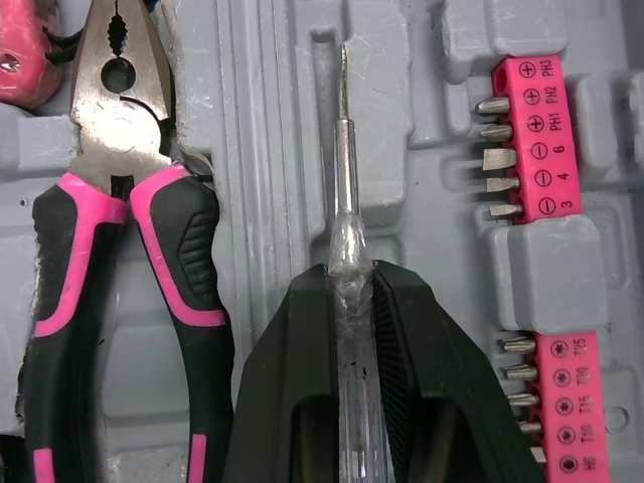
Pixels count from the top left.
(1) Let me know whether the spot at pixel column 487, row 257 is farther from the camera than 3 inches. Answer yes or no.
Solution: Yes.
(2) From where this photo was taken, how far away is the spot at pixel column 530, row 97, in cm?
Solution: Roughly 10.9 centimetres.
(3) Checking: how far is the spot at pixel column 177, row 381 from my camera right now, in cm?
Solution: Roughly 11.2 centimetres.
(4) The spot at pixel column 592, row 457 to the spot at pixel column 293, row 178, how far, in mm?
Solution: Roughly 111 millimetres.
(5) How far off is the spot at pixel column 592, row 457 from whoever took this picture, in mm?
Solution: Roughly 103 millimetres.
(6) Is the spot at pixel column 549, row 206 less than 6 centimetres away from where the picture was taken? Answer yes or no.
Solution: No.
